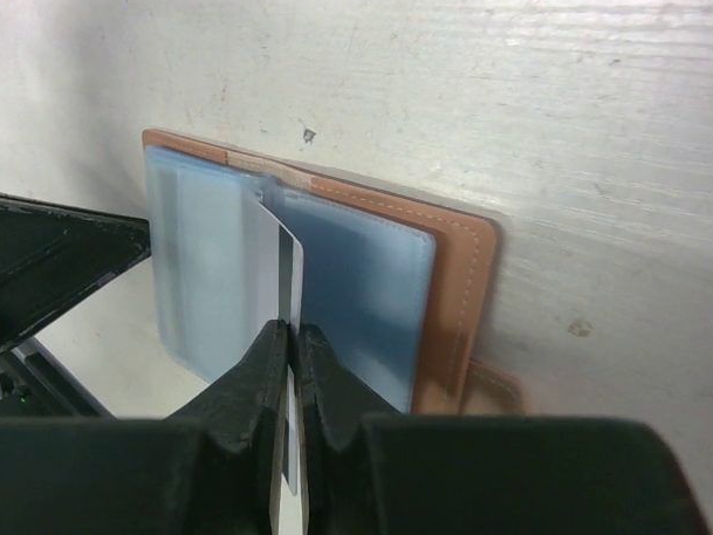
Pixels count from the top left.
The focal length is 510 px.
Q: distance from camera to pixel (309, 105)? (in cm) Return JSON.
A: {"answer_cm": 15.7}
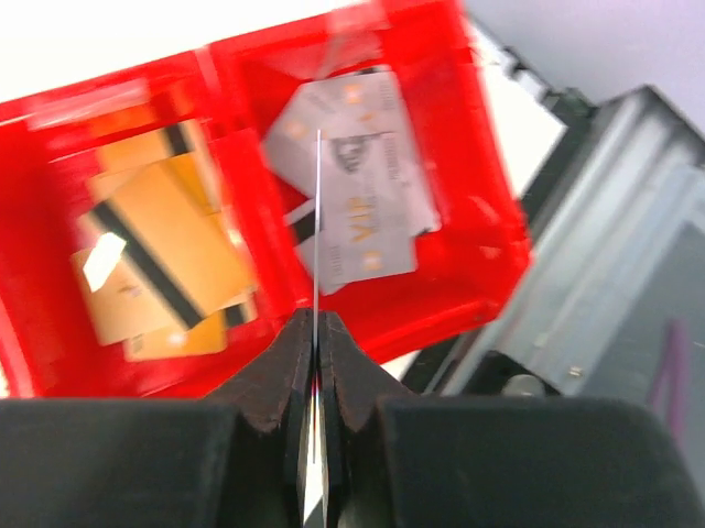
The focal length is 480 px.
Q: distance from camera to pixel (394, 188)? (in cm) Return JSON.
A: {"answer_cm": 29.4}
